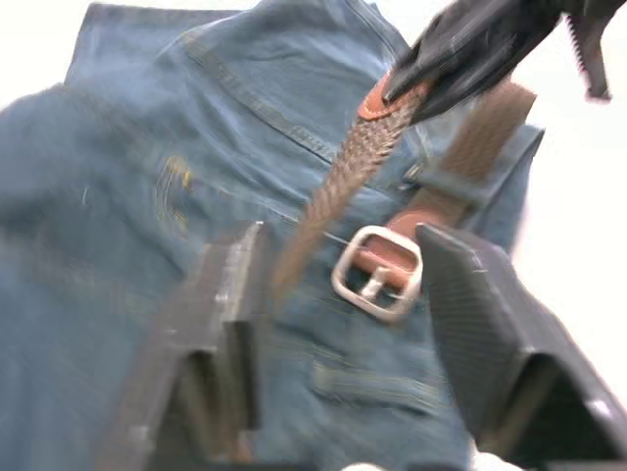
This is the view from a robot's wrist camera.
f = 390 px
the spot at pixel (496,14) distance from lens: 14 cm.
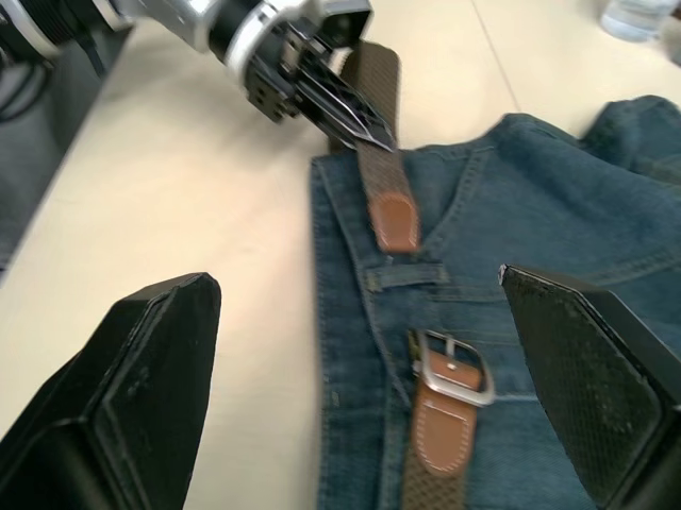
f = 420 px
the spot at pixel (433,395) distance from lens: 21 cm.
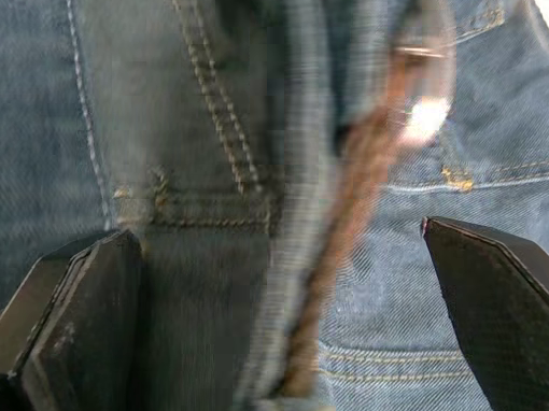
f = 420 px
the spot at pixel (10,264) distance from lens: 9 cm.
